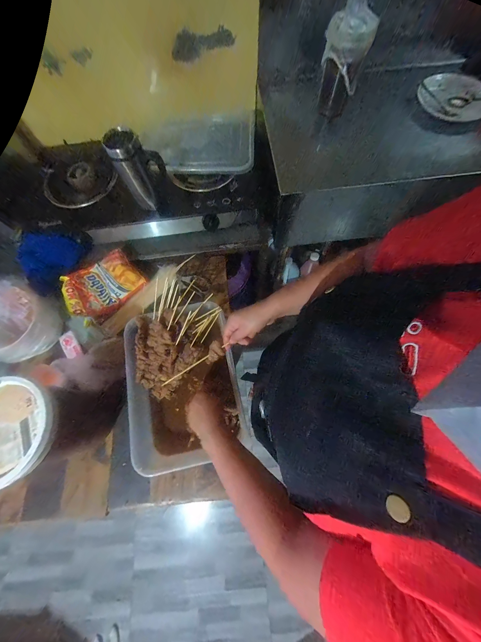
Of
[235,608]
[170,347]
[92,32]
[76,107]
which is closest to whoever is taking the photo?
[170,347]

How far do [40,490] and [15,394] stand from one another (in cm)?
34.2

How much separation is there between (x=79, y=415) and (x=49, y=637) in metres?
1.44

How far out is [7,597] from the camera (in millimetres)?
1016

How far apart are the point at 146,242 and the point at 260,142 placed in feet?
1.54

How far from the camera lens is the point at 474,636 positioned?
0.397ft

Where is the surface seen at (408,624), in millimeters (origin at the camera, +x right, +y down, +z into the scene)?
(107, 193, 145)

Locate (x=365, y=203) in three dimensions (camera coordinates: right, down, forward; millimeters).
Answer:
(332, -311, 604)

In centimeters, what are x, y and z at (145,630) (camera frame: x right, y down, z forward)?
(-40.5, 132.0, 97.0)

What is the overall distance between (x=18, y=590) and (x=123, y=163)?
5.943 feet

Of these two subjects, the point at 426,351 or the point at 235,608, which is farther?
the point at 235,608

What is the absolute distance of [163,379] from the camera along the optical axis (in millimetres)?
558

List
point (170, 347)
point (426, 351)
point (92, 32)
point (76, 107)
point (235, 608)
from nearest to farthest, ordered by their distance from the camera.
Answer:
point (426, 351) < point (170, 347) < point (92, 32) < point (76, 107) < point (235, 608)

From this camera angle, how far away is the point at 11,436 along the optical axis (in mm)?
372

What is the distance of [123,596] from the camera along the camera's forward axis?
1.03 meters

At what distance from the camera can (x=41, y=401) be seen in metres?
0.39

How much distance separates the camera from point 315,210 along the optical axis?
66.1cm

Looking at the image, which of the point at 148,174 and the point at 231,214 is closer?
the point at 148,174

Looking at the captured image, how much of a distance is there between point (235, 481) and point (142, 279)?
1.900 feet

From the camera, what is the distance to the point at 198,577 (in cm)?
103.1

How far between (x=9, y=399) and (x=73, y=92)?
1014 mm

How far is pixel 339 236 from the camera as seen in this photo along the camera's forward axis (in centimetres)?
76.1

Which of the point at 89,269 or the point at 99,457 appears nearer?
the point at 99,457
